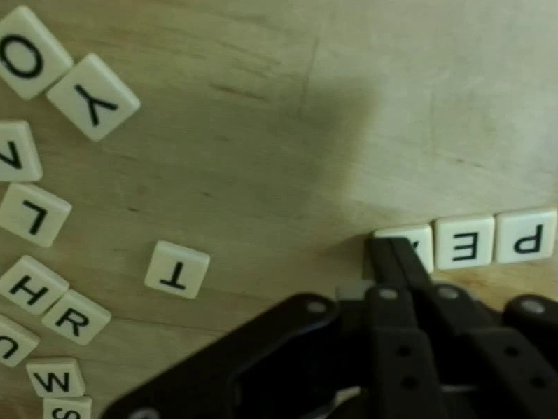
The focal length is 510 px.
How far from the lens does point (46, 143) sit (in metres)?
0.157

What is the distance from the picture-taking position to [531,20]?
136 mm

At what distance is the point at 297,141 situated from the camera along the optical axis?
0.155 m

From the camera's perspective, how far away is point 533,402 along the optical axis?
0.081 metres

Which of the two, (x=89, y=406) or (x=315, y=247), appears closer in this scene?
(x=315, y=247)

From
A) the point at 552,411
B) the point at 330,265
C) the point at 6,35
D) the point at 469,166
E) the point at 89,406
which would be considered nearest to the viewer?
the point at 552,411

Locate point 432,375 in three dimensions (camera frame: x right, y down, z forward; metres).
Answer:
(0.027, 0.029, 0.089)

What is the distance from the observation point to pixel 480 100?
5.79 inches

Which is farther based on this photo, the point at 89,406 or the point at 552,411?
the point at 89,406

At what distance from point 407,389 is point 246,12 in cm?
10.1

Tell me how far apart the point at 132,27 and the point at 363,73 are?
0.064 metres

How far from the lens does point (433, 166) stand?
6.23 inches

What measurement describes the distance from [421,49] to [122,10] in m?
0.080

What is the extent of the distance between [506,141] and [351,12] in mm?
61

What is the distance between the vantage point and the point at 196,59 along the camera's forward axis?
0.469 ft

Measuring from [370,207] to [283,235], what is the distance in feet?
0.100

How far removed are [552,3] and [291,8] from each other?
0.068 meters

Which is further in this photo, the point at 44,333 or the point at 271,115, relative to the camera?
the point at 44,333

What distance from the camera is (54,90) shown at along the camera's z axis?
5.67 inches

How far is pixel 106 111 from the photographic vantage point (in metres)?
0.147

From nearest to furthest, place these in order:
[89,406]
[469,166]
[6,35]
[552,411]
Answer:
[552,411] < [6,35] < [469,166] < [89,406]

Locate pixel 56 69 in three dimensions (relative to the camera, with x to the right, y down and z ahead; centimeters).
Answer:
(-6.0, -3.8, 14.1)

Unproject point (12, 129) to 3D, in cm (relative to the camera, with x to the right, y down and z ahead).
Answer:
(-7.6, -2.3, 15.0)
